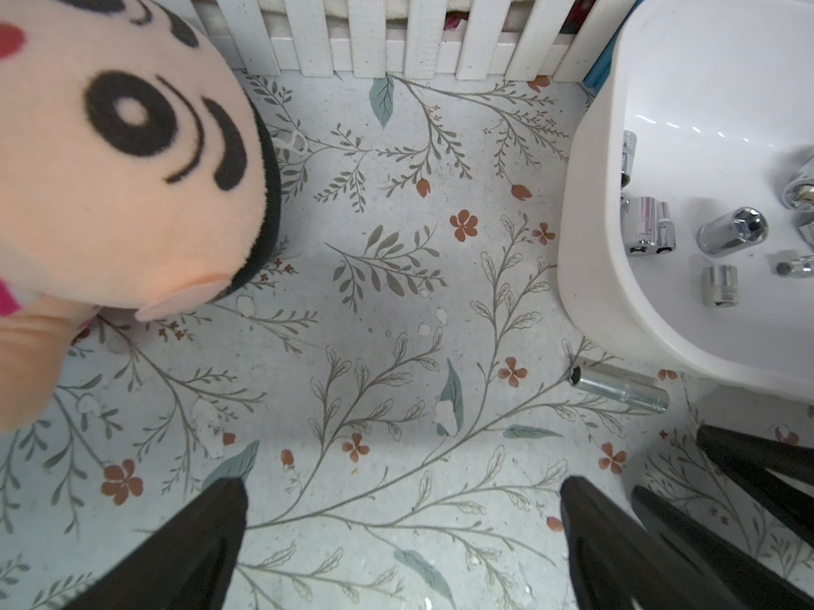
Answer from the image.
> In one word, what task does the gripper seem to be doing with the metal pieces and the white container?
Sorting
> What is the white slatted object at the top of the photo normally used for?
It looks like a small picket fence, which is normally used to enclose or border a space.
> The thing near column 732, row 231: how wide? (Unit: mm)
approx. 19 mm
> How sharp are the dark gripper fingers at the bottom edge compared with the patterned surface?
The gripper fingers look blurry, while the patterned surface is in clearer focus.
